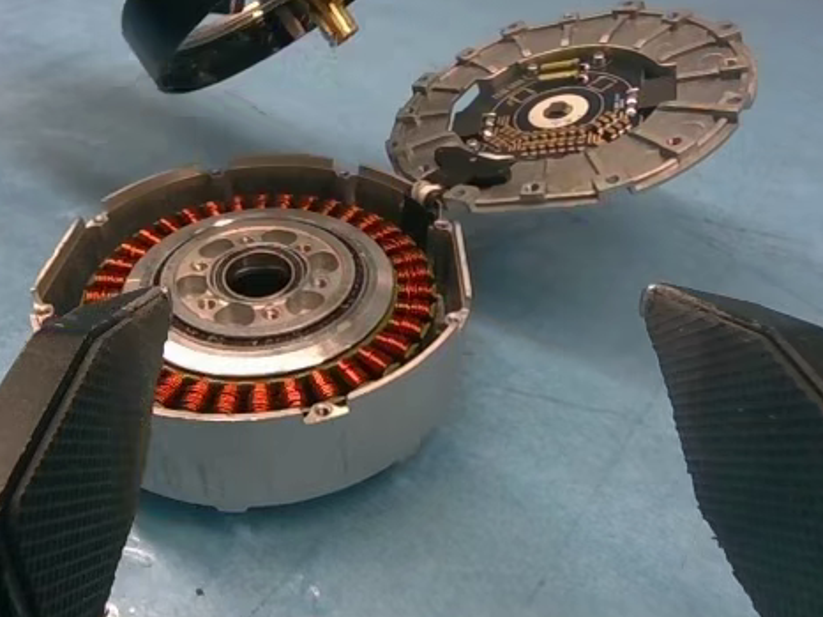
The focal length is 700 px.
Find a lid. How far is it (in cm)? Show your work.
Location: (562, 114)
Opposite edges: (387, 146), (754, 74)
Apparent span = √((754 - 387)² + (146 - 74)²) = 374 px
Real span ≈ 9.4 cm
Depth = focal length × real span / apparent span = 700 × 9.4 / 374 = 17.6 cm
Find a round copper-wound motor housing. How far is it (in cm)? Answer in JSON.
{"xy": [320, 287], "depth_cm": 15.9}
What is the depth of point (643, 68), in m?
0.196
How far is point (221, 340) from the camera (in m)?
0.144
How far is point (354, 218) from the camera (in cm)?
18.5
